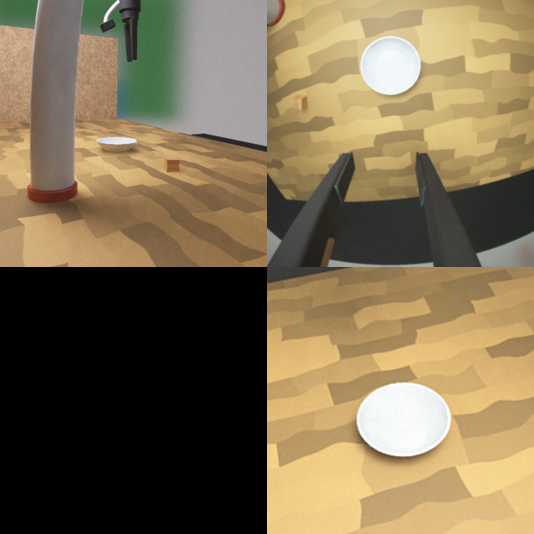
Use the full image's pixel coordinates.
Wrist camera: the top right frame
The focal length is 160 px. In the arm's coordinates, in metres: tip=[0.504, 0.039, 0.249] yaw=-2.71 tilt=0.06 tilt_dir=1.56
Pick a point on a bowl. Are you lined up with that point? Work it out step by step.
Bowl: at (390, 65)
Where the gripper would land: (396, 87)
Error right in the image ≈ -0.014 m
Error up in the image ≈ 0.048 m
Image right, in the arm's axes = (cos(yaw), sin(yaw)) = (cos(-2.71), sin(-2.71)) = (-0.908, -0.418)
Image up, in the arm's axes = (-sin(yaw), cos(yaw)) = (0.418, -0.908)
Move = error right · image right + error up · image up = -0.014 · (-0.908, -0.418) + 0.048 · (0.418, -0.908) = (0.033, -0.038) m
Goal = tip + move = (0.504, 0.039) + (0.033, -0.038) = (0.537, 0.001) m
Length of the move = √(0.033² + (-0.038)²) = 0.050 m
Lined up (within 0.02 m)? 0.050 ≥ 0.02, so no
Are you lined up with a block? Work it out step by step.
Block: at (299, 102)
Where the gripper would land: (396, 87)
Error right in the image ≈ -0.253 m
Error up in the image ≈ -0.023 m
Image right, in the arm's axes = (cos(yaw), sin(yaw)) = (cos(-2.71), sin(-2.71)) = (-0.908, -0.418)
Image up, in the arm's axes = (-sin(yaw), cos(yaw)) = (0.418, -0.908)
Move = error right · image right + error up · image up = -0.253 · (-0.908, -0.418) + (-0.023) · (0.418, -0.908) = (0.220, 0.127) m
Goal = tip + move = (0.504, 0.039) + (0.220, 0.127) = (0.724, 0.166) m
Length of the move = √(0.220² + 0.127²) = 0.254 m
Lined up (within 0.02 m)? 0.254 ≥ 0.02, so no
